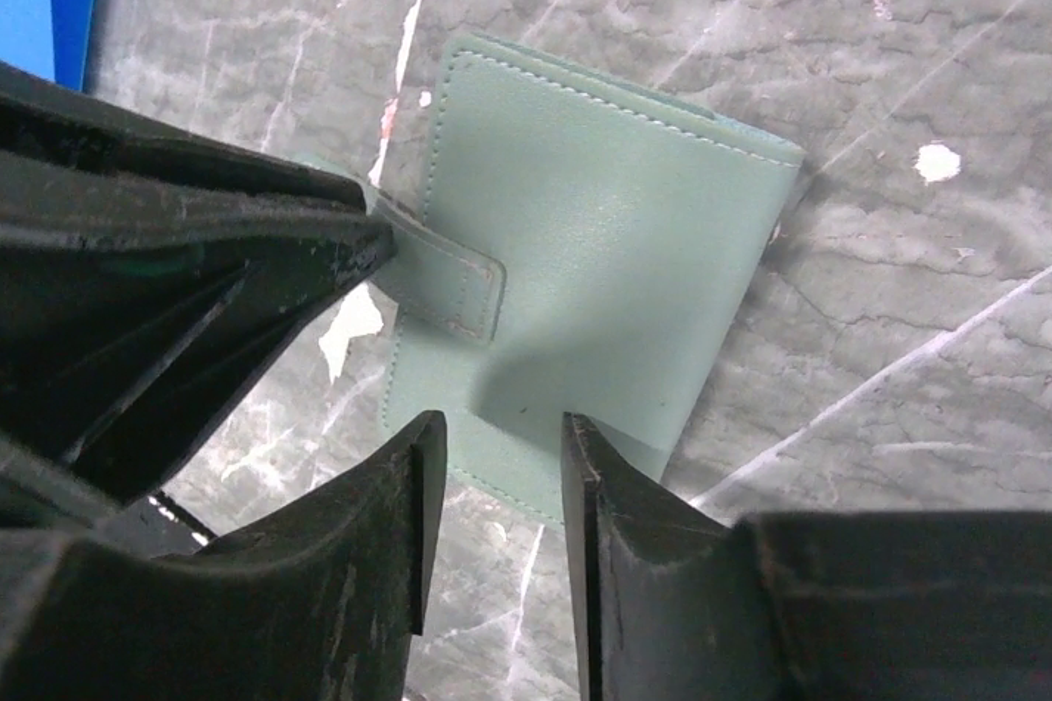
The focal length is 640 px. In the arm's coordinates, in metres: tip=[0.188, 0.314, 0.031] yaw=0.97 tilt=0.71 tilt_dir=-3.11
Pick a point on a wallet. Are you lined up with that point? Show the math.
Wallet: at (565, 278)
Where the gripper would land if it went straight down: (517, 418)
Error right in the image ≈ 0.013 m
Error up in the image ≈ 0.036 m
Image right, in the arm's axes = (cos(yaw), sin(yaw)) = (cos(0.97), sin(0.97)) = (0.565, 0.825)
Image up, in the arm's axes = (-sin(yaw), cos(yaw)) = (-0.825, 0.565)
Move = error right × image right + error up × image up = 0.013 × (0.565, 0.825) + 0.036 × (-0.825, 0.565) = (-0.022, 0.031) m
Goal = tip + move = (0.188, 0.314) + (-0.022, 0.031) = (0.166, 0.345) m
Distance to move = √((-0.022)² + 0.031²) = 0.038 m
Lined up (within 0.02 m)? 0.038 ≥ 0.02, so no
